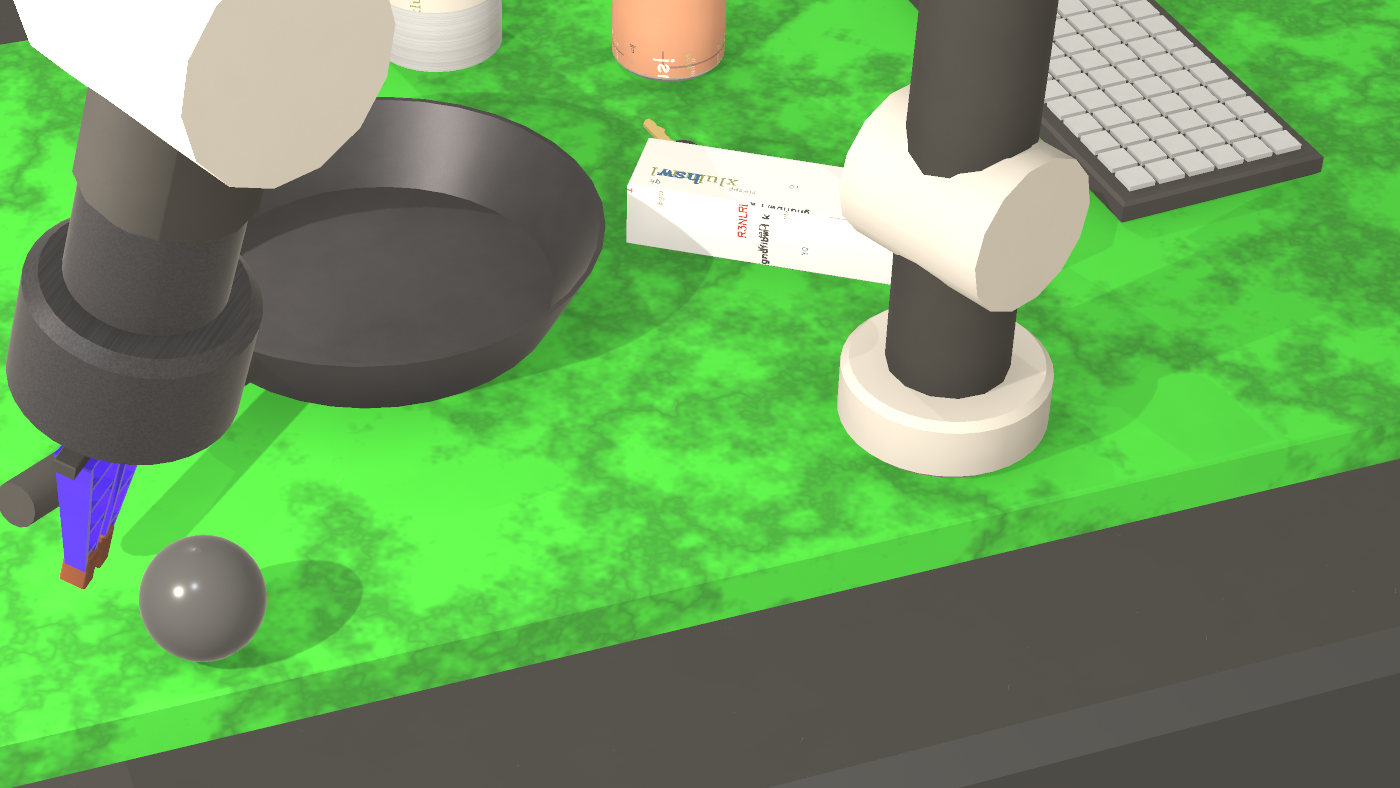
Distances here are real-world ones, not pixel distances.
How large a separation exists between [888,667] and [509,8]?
0.67 metres

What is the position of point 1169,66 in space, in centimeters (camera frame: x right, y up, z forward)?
(27.2, 19.0, 173.2)

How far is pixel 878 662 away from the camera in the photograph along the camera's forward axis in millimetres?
2232

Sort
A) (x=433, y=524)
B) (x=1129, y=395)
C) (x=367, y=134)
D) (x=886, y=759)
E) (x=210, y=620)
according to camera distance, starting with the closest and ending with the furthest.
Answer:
(x=886, y=759), (x=210, y=620), (x=433, y=524), (x=1129, y=395), (x=367, y=134)

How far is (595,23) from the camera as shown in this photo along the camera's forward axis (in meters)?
1.78

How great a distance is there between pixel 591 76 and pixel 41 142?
0.32 metres

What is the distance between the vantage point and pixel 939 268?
139.5 centimetres

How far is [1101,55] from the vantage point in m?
1.75

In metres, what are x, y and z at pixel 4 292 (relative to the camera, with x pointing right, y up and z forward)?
(-0.363, 0.053, 1.560)

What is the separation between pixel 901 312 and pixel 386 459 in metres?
0.26

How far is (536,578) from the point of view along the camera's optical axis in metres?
1.40

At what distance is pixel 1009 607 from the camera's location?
2.28 metres

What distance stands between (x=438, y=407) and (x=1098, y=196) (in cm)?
40.1

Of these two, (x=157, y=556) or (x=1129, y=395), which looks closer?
(x=157, y=556)

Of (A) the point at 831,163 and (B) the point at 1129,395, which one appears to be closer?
(B) the point at 1129,395

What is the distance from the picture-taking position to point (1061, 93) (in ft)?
5.60

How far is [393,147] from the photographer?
163.5 cm
